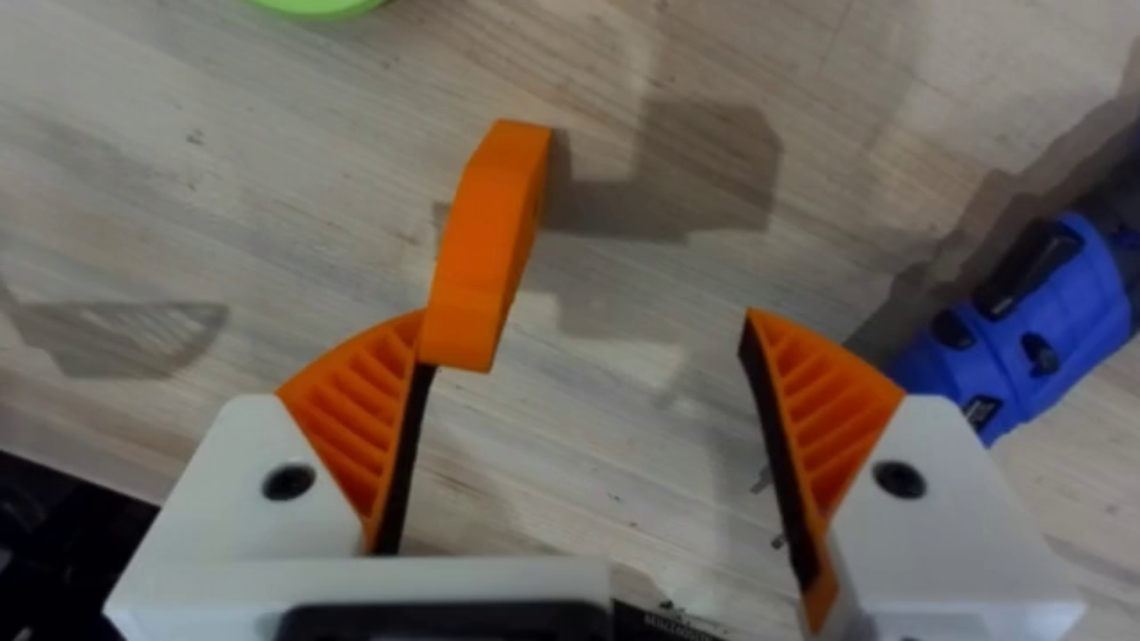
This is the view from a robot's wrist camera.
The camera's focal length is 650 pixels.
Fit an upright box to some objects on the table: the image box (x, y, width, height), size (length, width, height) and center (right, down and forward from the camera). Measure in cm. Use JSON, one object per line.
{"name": "orange plastic block", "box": [420, 121, 132, 251], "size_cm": [4.1, 2.2, 9.0], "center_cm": [-2.1, -3.0, 20.0]}

